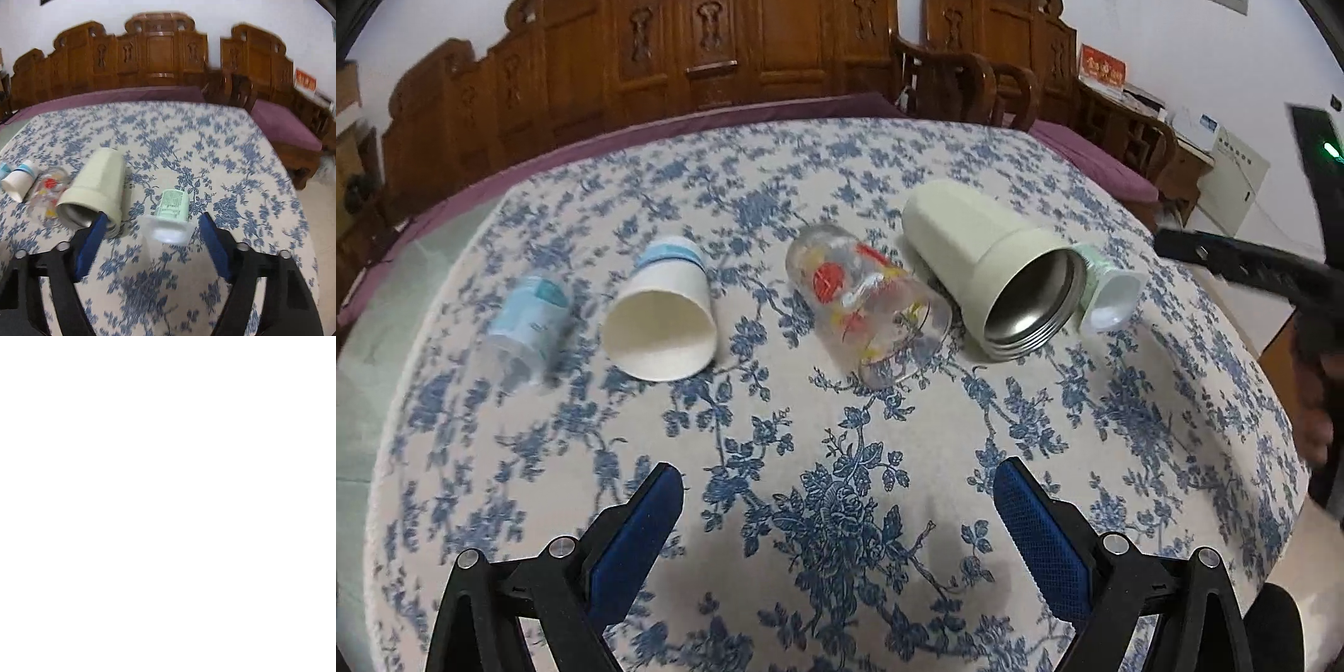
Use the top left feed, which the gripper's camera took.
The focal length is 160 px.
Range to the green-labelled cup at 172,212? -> approximately 192mm
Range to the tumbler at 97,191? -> approximately 175mm
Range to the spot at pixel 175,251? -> approximately 202mm
